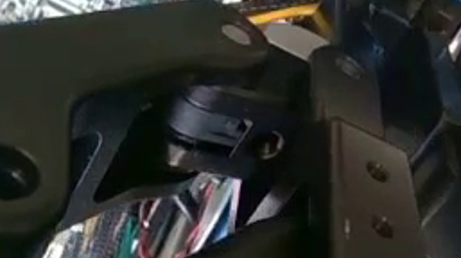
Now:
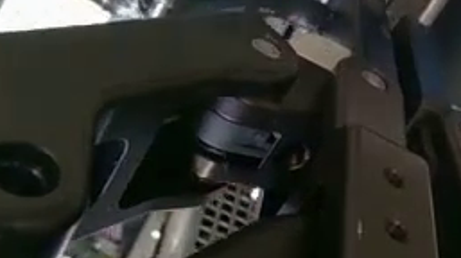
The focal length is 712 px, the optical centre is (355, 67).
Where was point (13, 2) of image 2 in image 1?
out of view
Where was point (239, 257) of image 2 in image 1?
on the gripper
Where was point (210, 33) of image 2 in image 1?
on the gripper
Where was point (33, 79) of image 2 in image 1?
on the gripper
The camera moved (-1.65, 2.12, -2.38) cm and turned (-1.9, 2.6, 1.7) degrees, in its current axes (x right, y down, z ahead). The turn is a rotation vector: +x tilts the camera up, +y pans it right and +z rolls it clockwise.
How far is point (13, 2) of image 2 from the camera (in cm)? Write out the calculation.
Same point in image 1: out of view, so can't triangulate
Depth ≈ 32.3 cm
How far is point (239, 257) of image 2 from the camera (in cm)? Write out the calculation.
Same point in image 1: it moves with the camera, so can't triangulate
Depth ≈ 7.9 cm
